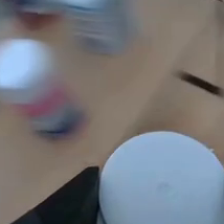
The vector from point <214, 104> to the cap near <164, 195> has a length of 33.8 centimetres.
The depth of point <173, 121> is 41.5 centimetres.
Relative to the camera, the cap near <164, 195> sits at a depth of 9.5 centimetres.
The camera sees point <82, 204> at a depth of 7.7 centimetres.
The depth at point <214, 104> is 41.3 centimetres.
Seen from the camera, point <27, 127> lies at a depth of 28.1 centimetres.
The z-distance from the camera to point <68, 48> is 31.0 centimetres.
